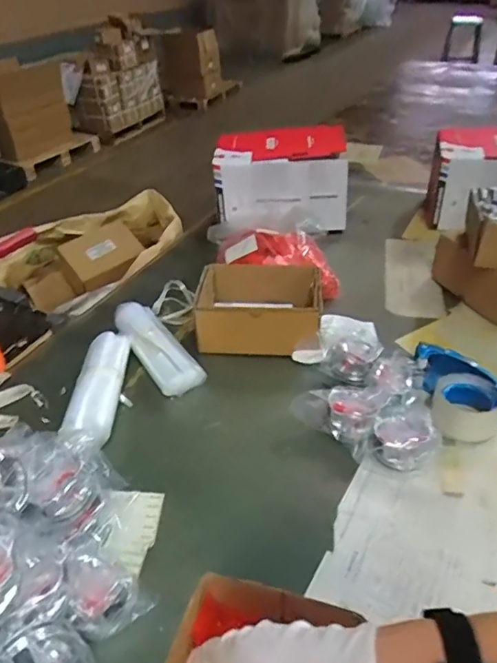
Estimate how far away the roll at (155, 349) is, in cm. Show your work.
Endpoints: (125, 302), (188, 391)
Actual size ≈ 17.7 cm
Size in pixels = √((188 - 125)² + (391 - 302)²) = 109 px
Focal length ≈ 510 px
Distance from the camera = focal length × actual size / size in pixels = 510 × 17.7 / 109 = 82.8 cm
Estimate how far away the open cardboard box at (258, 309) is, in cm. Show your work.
Endpoints: (194, 309), (322, 309)
Actual size ≈ 21.7 cm
Size in pixels = 322 - 194 = 128 px
Distance from the camera = focal length × actual size / size in pixels = 510 × 21.7 / 128 = 86.5 cm
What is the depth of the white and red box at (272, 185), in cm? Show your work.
Endpoints: (213, 176), (348, 176)
Actual size ≈ 30.0 cm
Size in pixels = 348 - 213 = 135 px
Distance from the camera = focal length × actual size / size in pixels = 510 × 30.0 / 135 = 113.3 cm
